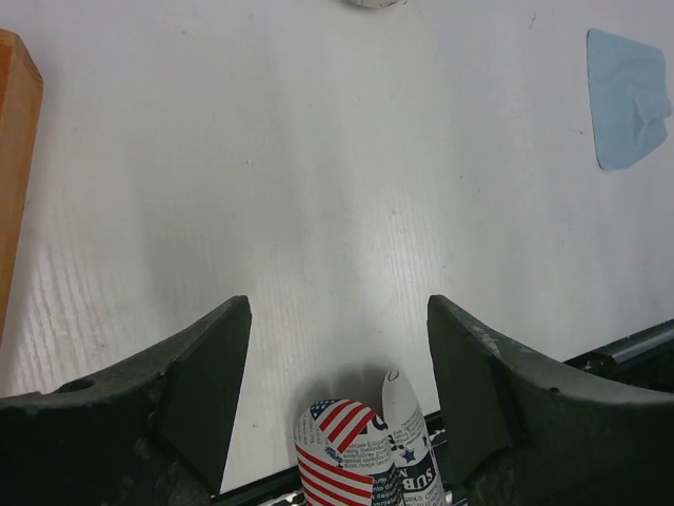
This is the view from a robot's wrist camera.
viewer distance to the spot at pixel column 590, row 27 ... 16 inches
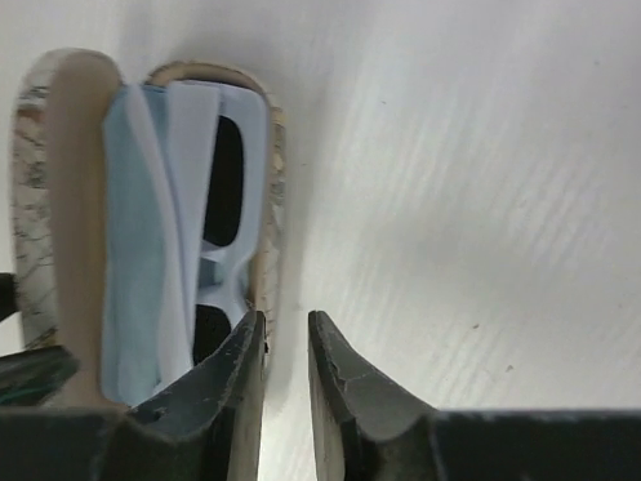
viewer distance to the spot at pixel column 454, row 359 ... 8 inches
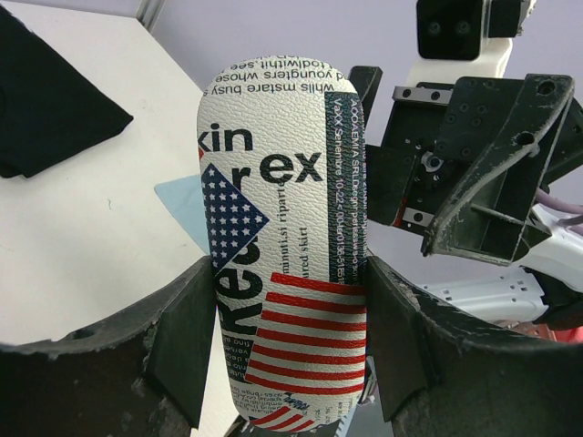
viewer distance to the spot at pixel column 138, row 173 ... 21 inches
